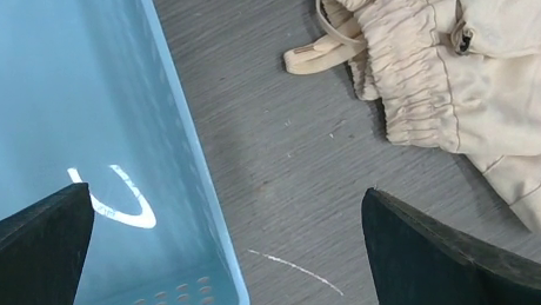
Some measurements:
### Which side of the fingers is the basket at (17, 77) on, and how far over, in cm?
14.2 cm left to line up with the basket at (17, 77).

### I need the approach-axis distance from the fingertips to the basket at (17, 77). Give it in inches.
Estimated 5.7 in.

